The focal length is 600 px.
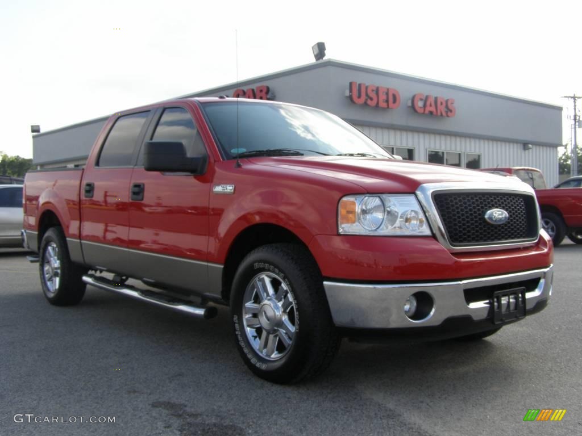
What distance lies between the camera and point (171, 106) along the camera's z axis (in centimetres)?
507

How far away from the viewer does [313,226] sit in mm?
3414

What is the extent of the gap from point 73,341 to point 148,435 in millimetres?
2167

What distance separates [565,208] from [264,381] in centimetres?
1089

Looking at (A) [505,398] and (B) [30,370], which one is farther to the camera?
(B) [30,370]

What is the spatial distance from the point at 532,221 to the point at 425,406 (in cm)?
148

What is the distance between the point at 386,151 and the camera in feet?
17.8

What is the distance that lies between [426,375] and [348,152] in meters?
1.79

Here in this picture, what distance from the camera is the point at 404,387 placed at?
365cm

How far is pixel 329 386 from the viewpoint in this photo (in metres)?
3.66

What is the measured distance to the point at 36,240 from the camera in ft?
22.7

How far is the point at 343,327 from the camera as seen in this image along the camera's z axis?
3305mm

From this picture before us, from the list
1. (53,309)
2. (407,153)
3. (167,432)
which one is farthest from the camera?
(407,153)

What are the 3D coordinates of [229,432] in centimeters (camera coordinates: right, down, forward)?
(-31, 107, 300)

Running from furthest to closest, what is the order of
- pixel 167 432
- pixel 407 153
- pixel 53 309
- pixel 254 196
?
pixel 407 153 > pixel 53 309 > pixel 254 196 > pixel 167 432

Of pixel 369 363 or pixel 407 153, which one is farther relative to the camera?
pixel 407 153

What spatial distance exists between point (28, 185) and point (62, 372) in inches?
146

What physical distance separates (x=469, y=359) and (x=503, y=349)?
401 mm

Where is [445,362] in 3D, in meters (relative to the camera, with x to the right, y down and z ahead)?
(1.06, 0.99, 4.15)

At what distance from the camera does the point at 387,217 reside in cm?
330

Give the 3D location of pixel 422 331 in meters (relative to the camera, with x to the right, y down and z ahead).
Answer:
(0.70, 0.61, 3.24)

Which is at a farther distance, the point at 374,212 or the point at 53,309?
the point at 53,309

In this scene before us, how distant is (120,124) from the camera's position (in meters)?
5.84
